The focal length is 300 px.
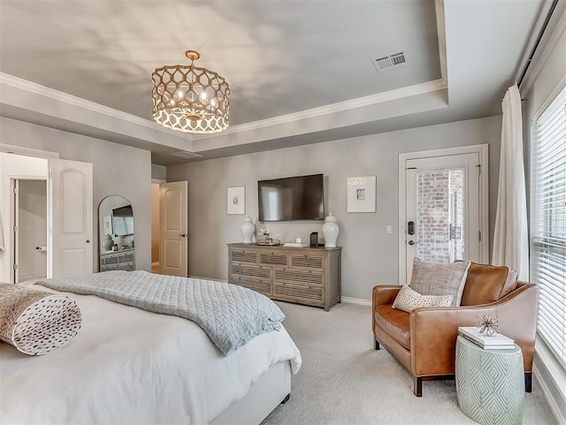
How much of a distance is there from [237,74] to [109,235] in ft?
10.2

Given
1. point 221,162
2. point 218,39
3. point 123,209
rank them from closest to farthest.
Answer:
point 218,39 < point 123,209 < point 221,162

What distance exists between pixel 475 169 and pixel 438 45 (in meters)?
1.73

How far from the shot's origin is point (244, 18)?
2.27 metres

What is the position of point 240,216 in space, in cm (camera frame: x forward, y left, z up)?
(550, 78, -8)

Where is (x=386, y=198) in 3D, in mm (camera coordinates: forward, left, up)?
(4203, -1425, 196)

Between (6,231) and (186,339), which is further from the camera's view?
(6,231)

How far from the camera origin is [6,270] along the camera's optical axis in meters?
5.02

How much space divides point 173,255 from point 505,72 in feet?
19.3

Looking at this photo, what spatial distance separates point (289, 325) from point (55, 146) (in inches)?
148

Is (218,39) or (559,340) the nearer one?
(559,340)

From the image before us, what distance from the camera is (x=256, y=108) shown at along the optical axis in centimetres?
402

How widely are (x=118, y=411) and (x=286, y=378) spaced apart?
1.18m

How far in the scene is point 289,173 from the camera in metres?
4.97

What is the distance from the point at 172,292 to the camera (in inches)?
77.5

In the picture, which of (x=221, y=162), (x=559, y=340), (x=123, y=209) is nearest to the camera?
(x=559, y=340)

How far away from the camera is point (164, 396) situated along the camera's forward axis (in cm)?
122

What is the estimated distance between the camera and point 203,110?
269 cm

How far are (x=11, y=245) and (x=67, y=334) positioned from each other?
5283mm

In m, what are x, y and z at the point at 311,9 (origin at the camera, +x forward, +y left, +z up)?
(2.17, -0.21, 1.45)

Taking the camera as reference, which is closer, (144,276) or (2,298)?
(2,298)

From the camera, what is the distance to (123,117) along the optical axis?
421cm

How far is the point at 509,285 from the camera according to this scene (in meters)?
2.22
